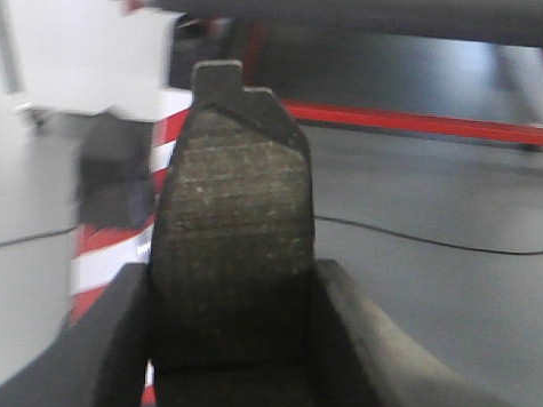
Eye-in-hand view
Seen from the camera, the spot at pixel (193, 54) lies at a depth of 110.5 cm.
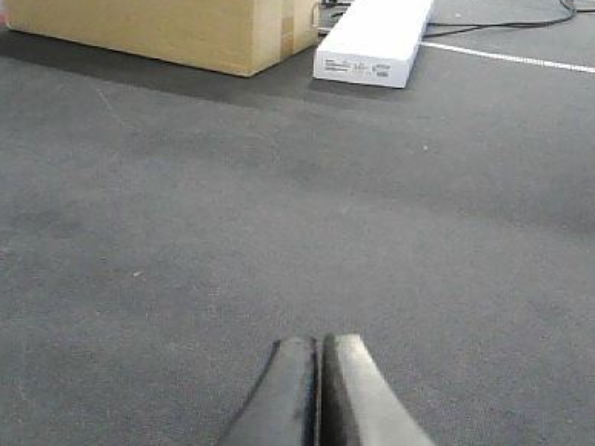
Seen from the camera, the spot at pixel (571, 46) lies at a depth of 138.9 cm.
